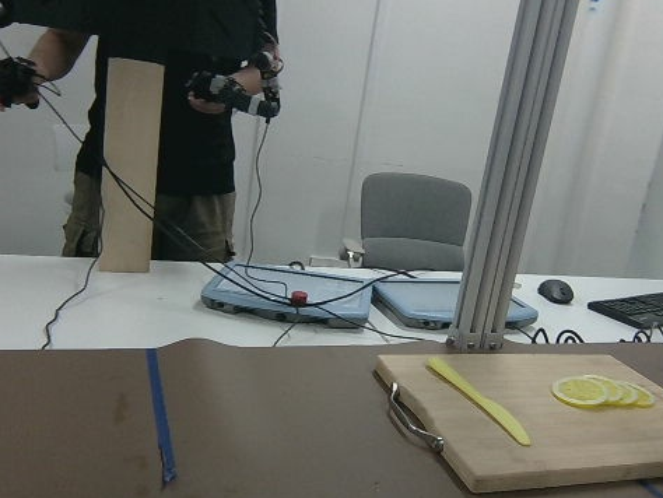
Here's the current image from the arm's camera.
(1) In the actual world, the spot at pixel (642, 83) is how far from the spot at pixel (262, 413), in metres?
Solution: 2.459
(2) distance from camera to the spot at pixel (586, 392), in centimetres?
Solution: 67.7
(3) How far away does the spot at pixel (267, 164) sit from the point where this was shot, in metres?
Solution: 2.662
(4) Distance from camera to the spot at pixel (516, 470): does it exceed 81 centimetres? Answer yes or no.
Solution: no
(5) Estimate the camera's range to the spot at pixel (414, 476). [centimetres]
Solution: 53.0
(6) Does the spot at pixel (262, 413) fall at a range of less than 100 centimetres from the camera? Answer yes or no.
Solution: yes
